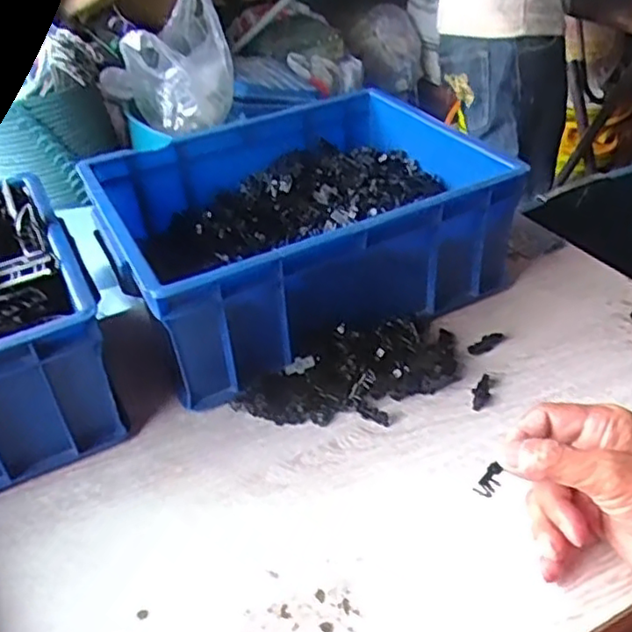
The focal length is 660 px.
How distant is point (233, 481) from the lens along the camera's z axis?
1.573 feet

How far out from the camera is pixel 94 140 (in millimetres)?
1578

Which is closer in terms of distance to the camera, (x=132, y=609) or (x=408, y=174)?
(x=132, y=609)

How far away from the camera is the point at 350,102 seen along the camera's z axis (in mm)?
752

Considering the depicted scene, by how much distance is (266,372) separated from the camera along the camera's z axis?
544 millimetres

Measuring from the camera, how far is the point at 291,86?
89.48 inches

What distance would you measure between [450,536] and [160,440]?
23.2 centimetres

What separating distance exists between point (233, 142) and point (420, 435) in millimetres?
382

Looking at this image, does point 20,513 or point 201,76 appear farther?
point 201,76

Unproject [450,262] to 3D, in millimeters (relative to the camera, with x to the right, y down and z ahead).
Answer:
(119, -47, 582)

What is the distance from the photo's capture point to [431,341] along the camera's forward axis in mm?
587

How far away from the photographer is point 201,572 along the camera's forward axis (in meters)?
0.42

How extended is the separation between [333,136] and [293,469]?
41.9 centimetres

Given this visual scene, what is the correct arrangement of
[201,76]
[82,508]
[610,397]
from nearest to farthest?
[82,508] < [610,397] < [201,76]

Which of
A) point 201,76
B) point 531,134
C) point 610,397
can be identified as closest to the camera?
point 610,397

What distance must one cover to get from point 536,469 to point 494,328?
9.22 inches

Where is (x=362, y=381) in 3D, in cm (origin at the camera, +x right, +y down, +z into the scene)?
(3.7, 5.1, 51.4)

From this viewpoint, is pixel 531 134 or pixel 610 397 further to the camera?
pixel 531 134

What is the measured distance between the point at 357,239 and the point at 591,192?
0.57 m

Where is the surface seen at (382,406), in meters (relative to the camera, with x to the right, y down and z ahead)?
(0.053, 0.072, 0.525)

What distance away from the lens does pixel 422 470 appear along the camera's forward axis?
478 millimetres

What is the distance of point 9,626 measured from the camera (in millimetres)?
402

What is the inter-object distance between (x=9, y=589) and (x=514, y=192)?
1.592ft
